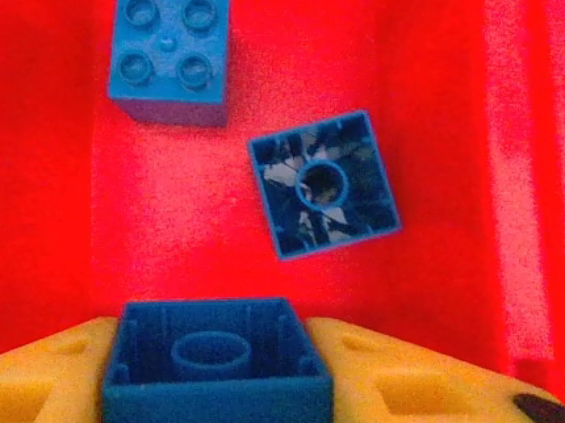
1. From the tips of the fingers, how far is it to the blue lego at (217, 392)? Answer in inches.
That's about 1.0 in.
